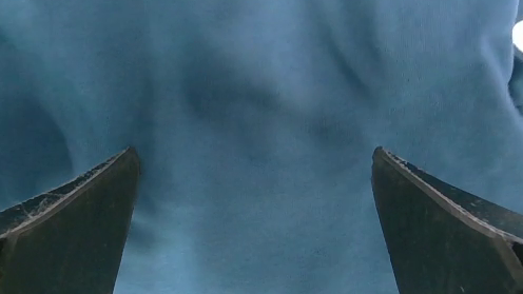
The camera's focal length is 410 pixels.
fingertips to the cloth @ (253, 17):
51 millimetres.
